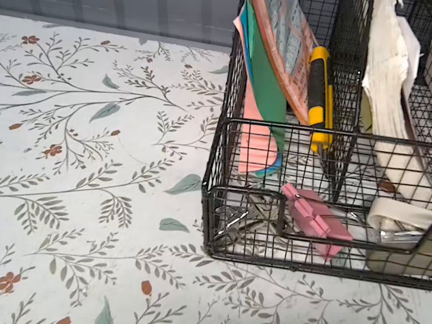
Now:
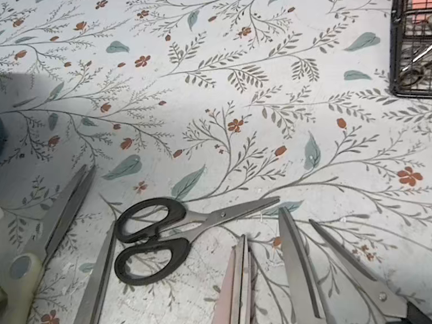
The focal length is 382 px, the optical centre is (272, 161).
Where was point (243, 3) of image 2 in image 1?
[60, 114]
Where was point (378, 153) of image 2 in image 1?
out of view
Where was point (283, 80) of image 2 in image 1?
[87, 221]
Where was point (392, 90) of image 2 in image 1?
[207, 250]
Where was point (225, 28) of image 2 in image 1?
[29, 142]
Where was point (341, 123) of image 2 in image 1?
[145, 287]
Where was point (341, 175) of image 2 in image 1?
out of view
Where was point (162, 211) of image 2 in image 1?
out of view
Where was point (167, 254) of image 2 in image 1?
out of view
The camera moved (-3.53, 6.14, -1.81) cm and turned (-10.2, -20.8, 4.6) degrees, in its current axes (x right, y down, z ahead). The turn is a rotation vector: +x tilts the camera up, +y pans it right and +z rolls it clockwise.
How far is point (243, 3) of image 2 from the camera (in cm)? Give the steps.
In image 1: (60, 114)
Lens distortion: small, but non-square pixels can throw off triangulation
Estimated depth ~ 41.4 cm
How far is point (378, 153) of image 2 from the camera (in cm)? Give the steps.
In image 1: out of view, so can't triangulate
Estimated depth ~ 27.4 cm
